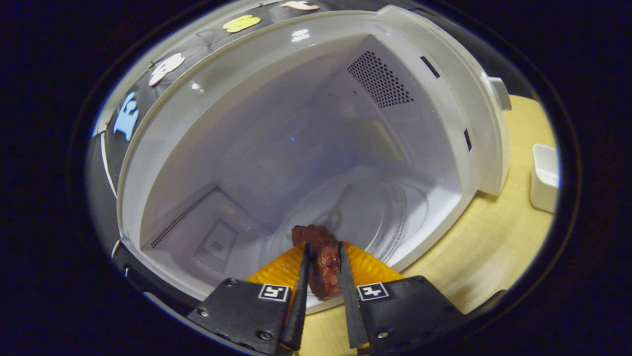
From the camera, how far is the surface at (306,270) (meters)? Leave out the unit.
0.093
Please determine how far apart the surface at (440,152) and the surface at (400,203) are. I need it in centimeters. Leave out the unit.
8.0
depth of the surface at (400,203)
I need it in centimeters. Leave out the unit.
16.1
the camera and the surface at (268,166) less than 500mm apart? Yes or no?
Yes
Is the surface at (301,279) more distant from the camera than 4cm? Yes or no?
Yes
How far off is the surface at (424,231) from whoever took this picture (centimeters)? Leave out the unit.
11.4
